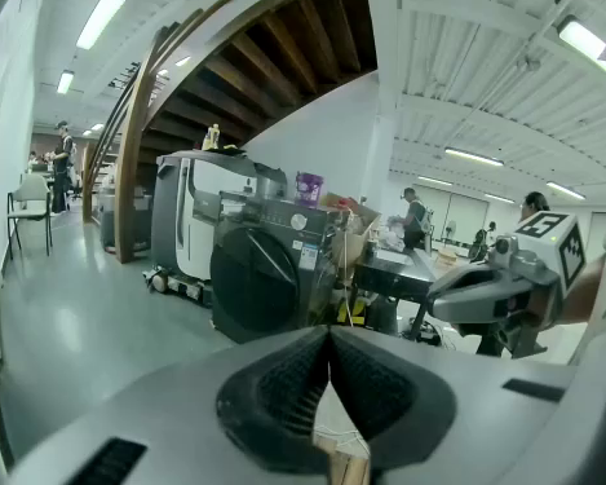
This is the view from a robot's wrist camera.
Q: Estimate how far from the lens pixel (256, 299) is. Measure in feet. Leave out the unit.
A: 3.0
Q: Estimate how far from the lens pixel (172, 309) is. Measure in feet. Leave out the unit.
A: 4.2
Q: Estimate how far from the lens pixel (230, 307) is. Measure in feet. Leave out the unit.
A: 3.3
Q: Estimate how far from the lens pixel (366, 75) is. Measure in feet. Leave out the unit.
A: 6.1
Q: Estimate how far from the lens pixel (480, 141) is. Measure in feet. Leave out the unit.
A: 8.3
Q: Estimate how far from the lens pixel (203, 184) is. Measure in feet. Leave out the unit.
A: 3.9
